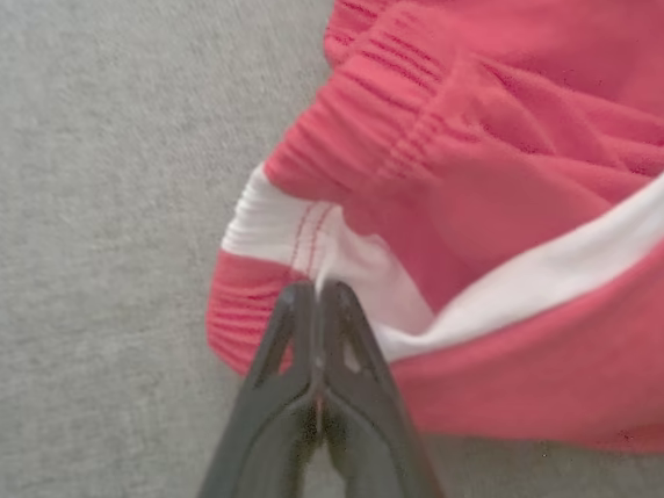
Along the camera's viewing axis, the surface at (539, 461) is 13 cm out.
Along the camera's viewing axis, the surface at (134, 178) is 14 cm out.
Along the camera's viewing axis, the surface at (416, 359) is 10 cm out.
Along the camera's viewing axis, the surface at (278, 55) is 17 cm out.
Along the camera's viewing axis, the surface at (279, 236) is 11 cm out.
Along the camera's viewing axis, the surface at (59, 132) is 14 cm out.
